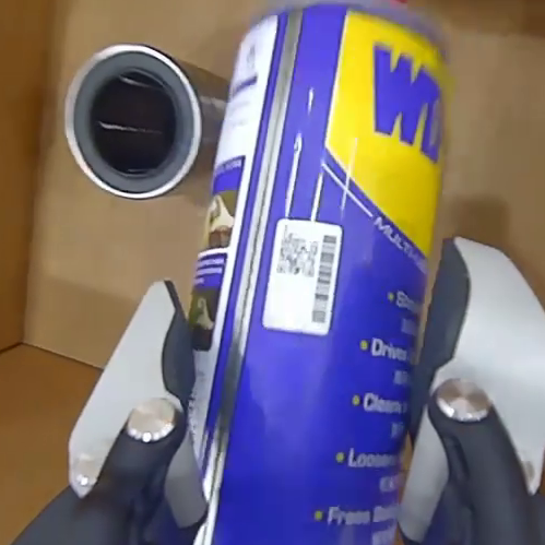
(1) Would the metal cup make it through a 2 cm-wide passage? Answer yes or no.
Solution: no
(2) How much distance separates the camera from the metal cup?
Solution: I'd say 18.7 cm.
